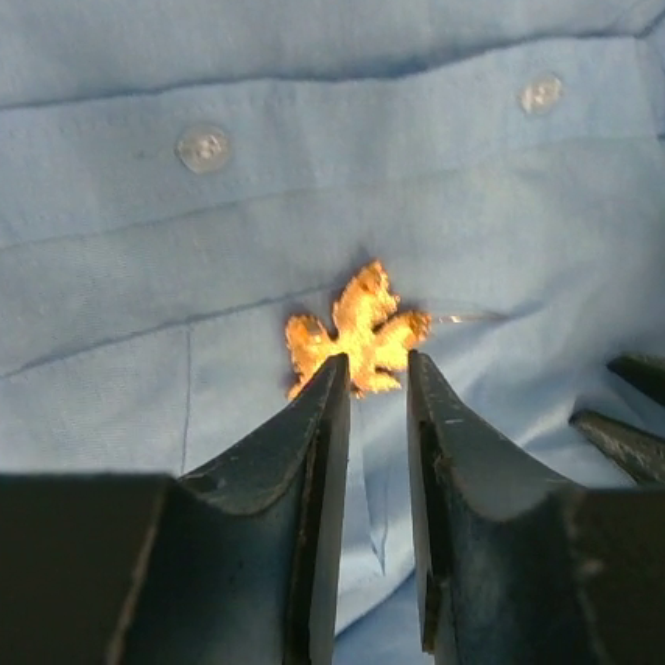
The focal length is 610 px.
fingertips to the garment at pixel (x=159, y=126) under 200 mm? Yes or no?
Yes
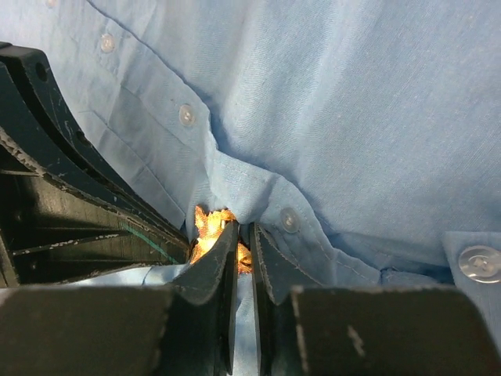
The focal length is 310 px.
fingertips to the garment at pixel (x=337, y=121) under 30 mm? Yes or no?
No
